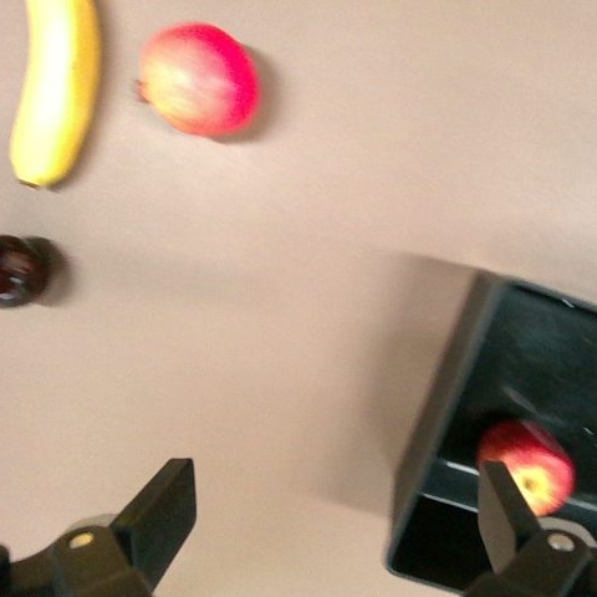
To close up the space between the gripper and the dark round fruit at pixel 6,270, which way should the gripper move sideways?
left
in the image, relative to the dark round fruit at pixel 6,270, is the red-pink round fruit at pixel 198,78 left or right?
right
If the red-pink round fruit at pixel 198,78 is your reference, is the dark round fruit at pixel 6,270 up or down in this image?
down
Suppose the gripper extends 90 millimeters forward. Do the fingertips end up beyond the point level with the red-pink round fruit at pixel 198,78? Answer yes or no.
no
